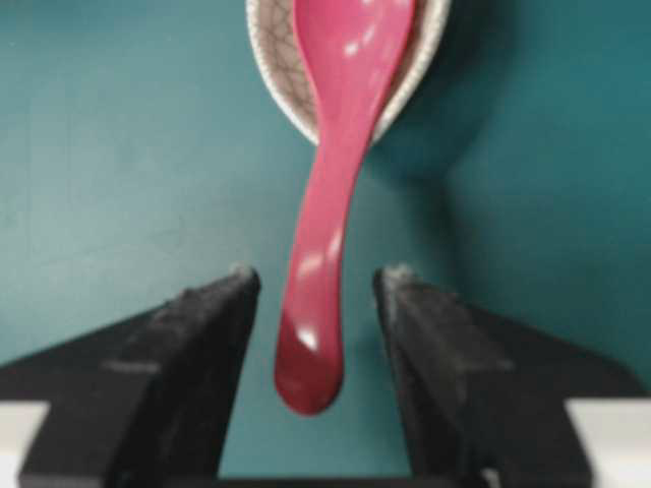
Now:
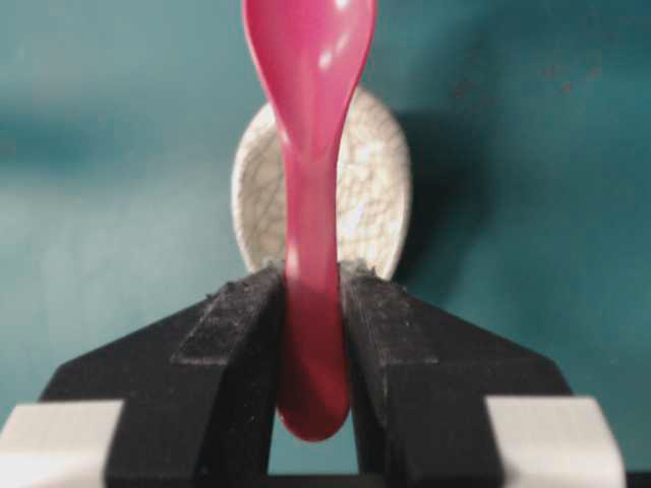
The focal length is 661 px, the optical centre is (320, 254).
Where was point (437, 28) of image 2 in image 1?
out of view
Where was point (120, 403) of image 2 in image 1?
on the gripper
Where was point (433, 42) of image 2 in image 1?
out of view
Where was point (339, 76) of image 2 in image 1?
moved
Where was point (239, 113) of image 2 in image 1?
out of view
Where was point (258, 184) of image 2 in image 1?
out of view
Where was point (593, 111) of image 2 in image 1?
out of view
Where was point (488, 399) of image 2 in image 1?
on the gripper
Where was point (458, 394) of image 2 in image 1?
on the gripper
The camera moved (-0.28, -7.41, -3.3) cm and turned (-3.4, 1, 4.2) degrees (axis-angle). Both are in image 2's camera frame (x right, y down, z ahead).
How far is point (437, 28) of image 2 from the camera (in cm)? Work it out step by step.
Same point in image 1: out of view, so can't triangulate
Depth by eye ≈ 25.2 cm
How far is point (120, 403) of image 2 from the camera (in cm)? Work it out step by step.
Same point in image 1: it moves with the camera, so can't triangulate
Depth by eye ≈ 8.2 cm
